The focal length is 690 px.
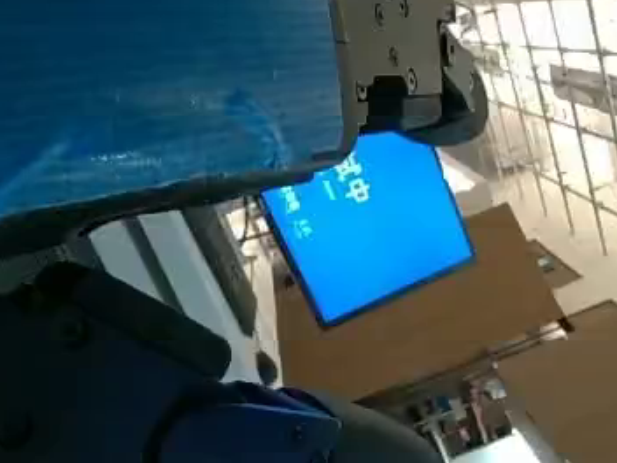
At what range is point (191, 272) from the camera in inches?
43.39

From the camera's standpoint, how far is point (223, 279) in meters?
1.218

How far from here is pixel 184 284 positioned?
3.595 ft

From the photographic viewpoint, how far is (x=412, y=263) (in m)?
1.321

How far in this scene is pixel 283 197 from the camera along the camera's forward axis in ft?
4.181

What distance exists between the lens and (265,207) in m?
1.276

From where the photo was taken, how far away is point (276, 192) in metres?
1.273

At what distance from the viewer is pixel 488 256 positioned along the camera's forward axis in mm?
4280

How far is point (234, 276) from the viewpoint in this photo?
1269 millimetres
